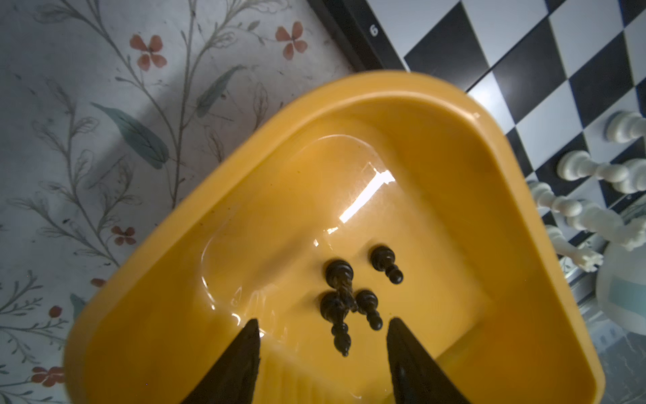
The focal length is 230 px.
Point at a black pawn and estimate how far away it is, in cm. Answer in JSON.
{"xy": [382, 257], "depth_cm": 13.9}
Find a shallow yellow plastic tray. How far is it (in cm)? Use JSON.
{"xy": [382, 160], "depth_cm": 12.4}
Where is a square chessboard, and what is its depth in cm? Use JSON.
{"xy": [548, 61], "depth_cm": 11.1}
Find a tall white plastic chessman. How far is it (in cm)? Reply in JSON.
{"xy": [584, 257], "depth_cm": 12.3}
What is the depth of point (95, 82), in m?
0.099
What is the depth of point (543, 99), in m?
0.117
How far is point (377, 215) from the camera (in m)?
0.136
